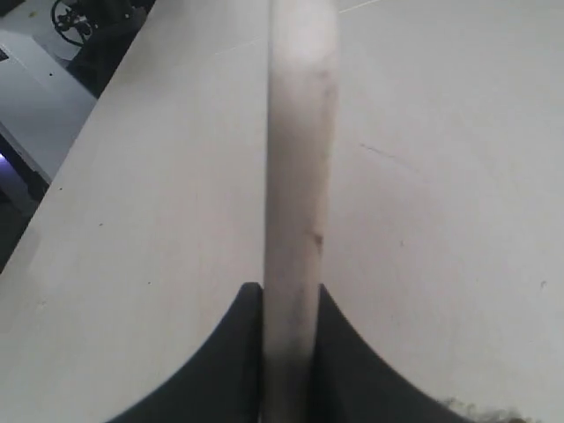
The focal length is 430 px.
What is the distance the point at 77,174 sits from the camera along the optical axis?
1.637ft

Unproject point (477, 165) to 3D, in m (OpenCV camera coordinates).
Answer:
(0.144, -0.021, 0.321)

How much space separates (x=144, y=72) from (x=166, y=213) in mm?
402

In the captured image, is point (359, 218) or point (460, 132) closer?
point (359, 218)

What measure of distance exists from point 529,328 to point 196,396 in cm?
21.1

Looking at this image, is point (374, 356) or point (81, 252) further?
point (81, 252)

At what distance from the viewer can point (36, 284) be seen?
0.366 metres

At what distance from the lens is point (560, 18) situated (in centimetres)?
44.6

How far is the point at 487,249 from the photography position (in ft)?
0.868

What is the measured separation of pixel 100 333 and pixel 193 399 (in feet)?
0.879

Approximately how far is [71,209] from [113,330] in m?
0.188

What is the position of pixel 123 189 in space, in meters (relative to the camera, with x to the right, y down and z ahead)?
(-0.159, -0.005, 0.442)

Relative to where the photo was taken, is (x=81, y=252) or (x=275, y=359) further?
(x=81, y=252)

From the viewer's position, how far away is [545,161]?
12.00 inches

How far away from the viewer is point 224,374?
75mm

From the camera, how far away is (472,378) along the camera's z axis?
0.697 ft

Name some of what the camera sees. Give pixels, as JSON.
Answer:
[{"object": "paint brush handle", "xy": [300, 176]}]

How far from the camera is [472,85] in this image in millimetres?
400
